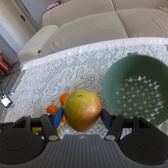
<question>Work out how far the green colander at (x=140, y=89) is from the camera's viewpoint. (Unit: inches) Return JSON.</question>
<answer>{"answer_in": 10.5}</answer>
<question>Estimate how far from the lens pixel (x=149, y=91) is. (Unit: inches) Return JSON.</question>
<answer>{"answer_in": 9.8}</answer>
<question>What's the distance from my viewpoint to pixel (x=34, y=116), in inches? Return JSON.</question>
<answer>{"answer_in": 14.4}</answer>
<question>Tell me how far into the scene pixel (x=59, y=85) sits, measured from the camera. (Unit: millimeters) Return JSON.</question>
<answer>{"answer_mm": 411}</answer>
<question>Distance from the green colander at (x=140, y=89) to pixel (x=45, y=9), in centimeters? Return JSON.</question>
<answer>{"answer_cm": 159.8}</answer>
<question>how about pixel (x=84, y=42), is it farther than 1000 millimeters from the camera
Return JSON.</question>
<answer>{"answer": false}</answer>
